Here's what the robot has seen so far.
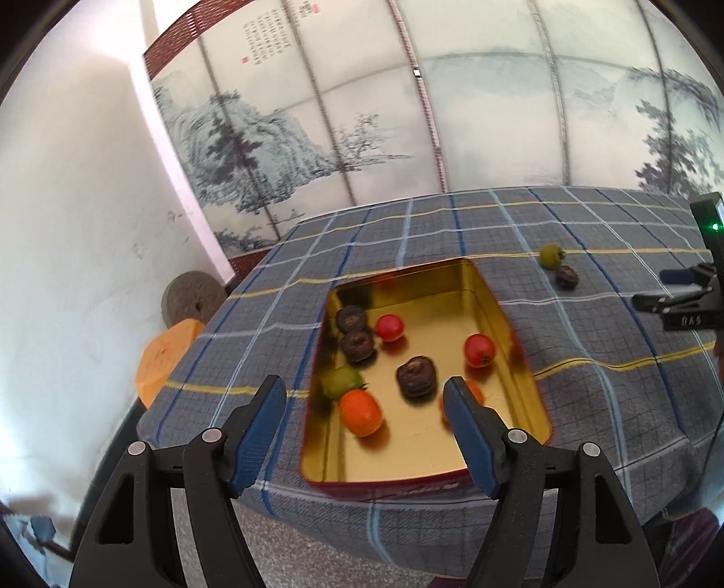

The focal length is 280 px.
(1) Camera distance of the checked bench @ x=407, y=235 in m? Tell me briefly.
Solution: The depth of the checked bench @ x=407, y=235 is 0.509 metres.
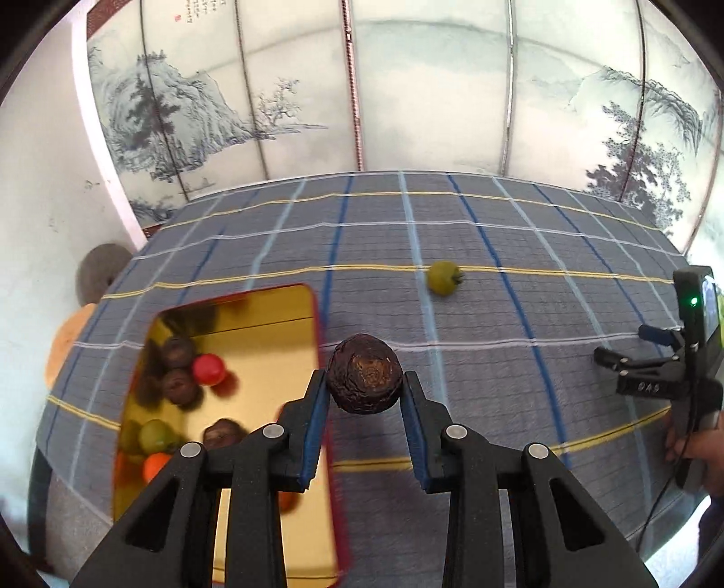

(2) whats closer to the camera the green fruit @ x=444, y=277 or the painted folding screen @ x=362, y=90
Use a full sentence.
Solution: Looking at the green fruit @ x=444, y=277 and the painted folding screen @ x=362, y=90, what sits nearer the lens is the green fruit.
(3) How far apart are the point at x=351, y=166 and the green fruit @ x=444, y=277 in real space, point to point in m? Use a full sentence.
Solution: In the real scene, the point at x=351, y=166 and the green fruit @ x=444, y=277 are separated by 0.778 metres, point to point.
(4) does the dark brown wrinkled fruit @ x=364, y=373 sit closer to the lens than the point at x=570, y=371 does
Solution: yes
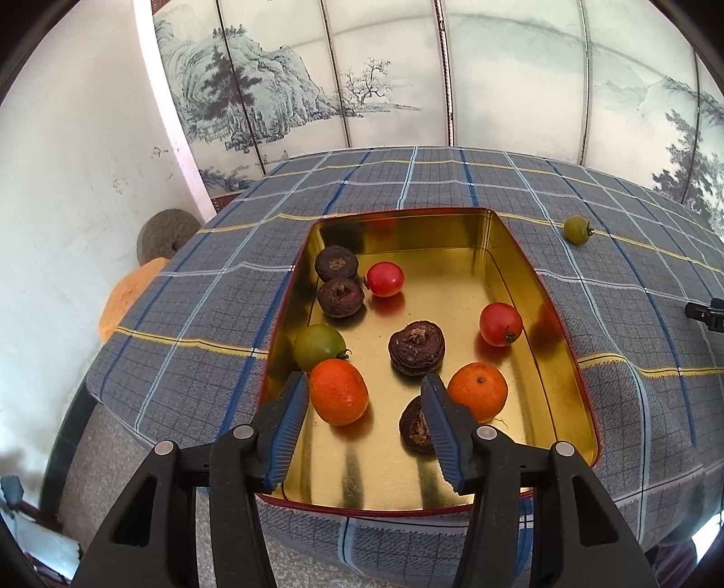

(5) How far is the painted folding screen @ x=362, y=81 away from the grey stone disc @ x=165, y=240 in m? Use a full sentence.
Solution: distance from the painted folding screen @ x=362, y=81 to the grey stone disc @ x=165, y=240 is roughly 1.279 metres
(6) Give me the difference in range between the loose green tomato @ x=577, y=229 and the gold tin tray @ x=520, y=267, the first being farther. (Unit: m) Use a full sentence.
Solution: The distance from the camera to the loose green tomato @ x=577, y=229 minus the distance to the gold tin tray @ x=520, y=267 comes out to 0.054 metres.
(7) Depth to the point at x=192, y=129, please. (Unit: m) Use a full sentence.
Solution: The point at x=192, y=129 lies at roughly 1.128 metres from the camera.
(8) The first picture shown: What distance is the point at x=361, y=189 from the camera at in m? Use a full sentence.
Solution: The distance from the camera to the point at x=361, y=189 is 1.203 metres.
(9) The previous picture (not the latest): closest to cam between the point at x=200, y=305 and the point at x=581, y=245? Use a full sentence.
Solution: Between the point at x=200, y=305 and the point at x=581, y=245, the one closer to the camera is the point at x=200, y=305.
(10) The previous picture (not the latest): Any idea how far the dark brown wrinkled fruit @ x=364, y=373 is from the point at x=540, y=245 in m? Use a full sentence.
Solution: distance from the dark brown wrinkled fruit @ x=364, y=373 to the point at x=540, y=245 is roughly 0.371 metres
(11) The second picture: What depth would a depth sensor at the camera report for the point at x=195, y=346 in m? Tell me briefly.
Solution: The camera depth at the point at x=195, y=346 is 0.247 metres.
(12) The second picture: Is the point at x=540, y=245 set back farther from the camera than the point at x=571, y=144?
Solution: no
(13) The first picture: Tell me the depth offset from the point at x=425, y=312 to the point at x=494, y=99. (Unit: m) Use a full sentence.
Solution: The point at x=494, y=99 is more remote from the camera than the point at x=425, y=312 by 0.342 metres.
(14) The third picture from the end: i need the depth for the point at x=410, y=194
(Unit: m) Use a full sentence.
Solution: Measured from the camera, the point at x=410, y=194 is 1.072 metres away.
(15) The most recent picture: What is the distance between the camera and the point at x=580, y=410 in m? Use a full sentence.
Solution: Seen from the camera, the point at x=580, y=410 lies at a depth of 0.109 metres.
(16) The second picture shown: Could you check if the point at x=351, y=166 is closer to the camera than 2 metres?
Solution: yes
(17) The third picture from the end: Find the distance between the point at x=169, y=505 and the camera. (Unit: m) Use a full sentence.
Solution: The camera sees the point at x=169, y=505 at a depth of 0.052 metres.
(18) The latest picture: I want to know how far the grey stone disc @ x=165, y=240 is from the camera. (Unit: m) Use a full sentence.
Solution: Measured from the camera, the grey stone disc @ x=165, y=240 is 1.236 metres away.
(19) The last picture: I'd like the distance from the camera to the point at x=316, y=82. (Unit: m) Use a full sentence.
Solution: The camera is separated from the point at x=316, y=82 by 0.898 metres.
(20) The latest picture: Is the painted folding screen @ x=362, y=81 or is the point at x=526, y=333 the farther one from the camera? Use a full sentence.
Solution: As for the painted folding screen @ x=362, y=81 and the point at x=526, y=333, the farther away is the painted folding screen @ x=362, y=81.
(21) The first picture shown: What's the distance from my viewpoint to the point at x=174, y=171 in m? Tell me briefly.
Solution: The depth of the point at x=174, y=171 is 1.305 metres.
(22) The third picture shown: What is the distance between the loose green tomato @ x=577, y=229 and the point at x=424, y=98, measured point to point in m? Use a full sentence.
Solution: The estimated distance from the point at x=424, y=98 to the loose green tomato @ x=577, y=229 is 0.807 metres.
